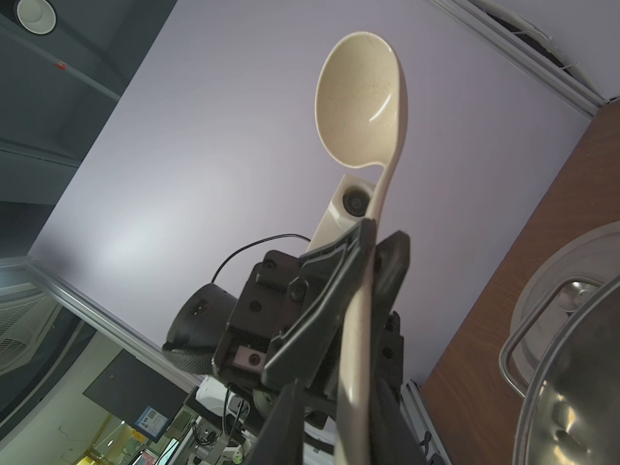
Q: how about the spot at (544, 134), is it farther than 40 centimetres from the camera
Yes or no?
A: yes
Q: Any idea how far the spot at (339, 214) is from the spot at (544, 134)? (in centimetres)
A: about 72.8 centimetres
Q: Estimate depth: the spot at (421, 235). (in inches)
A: about 26.6 inches
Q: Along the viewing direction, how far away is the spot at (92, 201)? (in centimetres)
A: about 69.5 centimetres
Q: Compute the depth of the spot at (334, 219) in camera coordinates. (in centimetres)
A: about 20.8 centimetres
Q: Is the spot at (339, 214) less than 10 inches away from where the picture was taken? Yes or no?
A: yes
